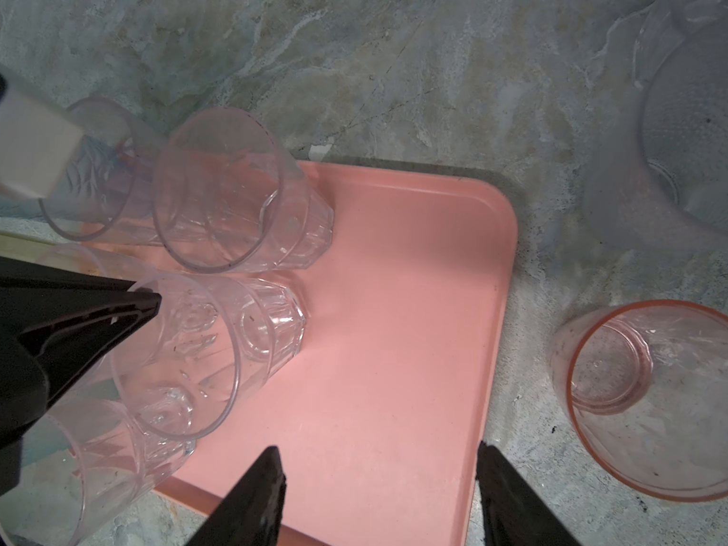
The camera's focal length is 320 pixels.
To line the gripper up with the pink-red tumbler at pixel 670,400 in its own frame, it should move 6.5 in right and 1.9 in down.
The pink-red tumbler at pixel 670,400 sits 7.3 in from the gripper's fingertips.
